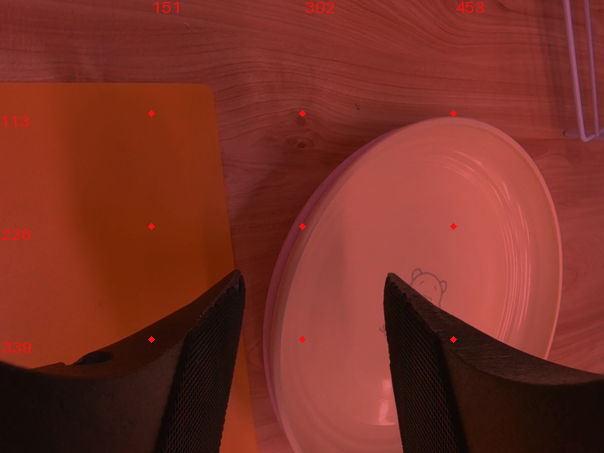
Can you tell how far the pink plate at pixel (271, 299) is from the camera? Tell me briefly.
Estimated at 171 mm.
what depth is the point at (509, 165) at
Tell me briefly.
221 mm from the camera.
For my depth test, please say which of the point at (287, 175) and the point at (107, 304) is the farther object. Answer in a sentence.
The farther one is the point at (287, 175).
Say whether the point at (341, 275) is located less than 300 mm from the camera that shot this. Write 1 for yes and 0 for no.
1
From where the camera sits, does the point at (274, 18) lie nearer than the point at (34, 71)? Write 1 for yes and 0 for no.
0
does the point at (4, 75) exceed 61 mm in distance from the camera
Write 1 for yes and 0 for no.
1
